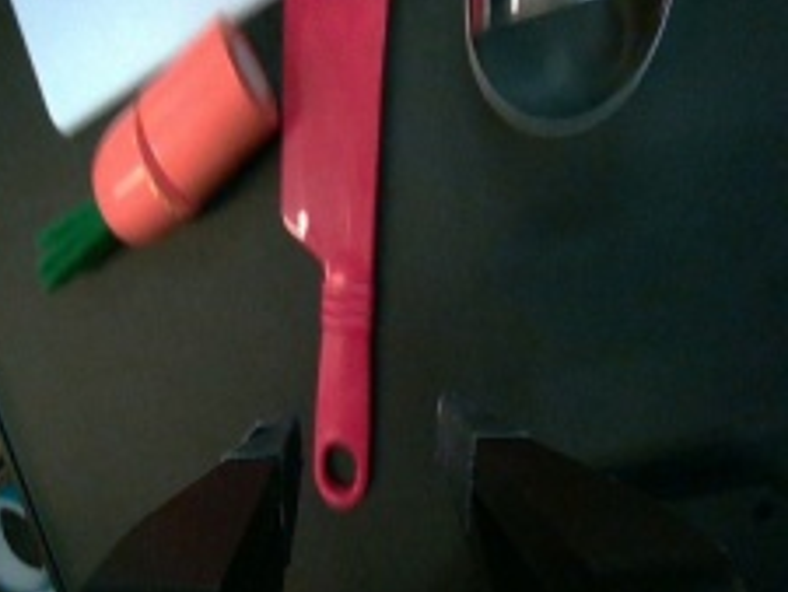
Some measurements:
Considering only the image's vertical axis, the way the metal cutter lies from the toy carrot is up.
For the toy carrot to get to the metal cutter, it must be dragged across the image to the right.
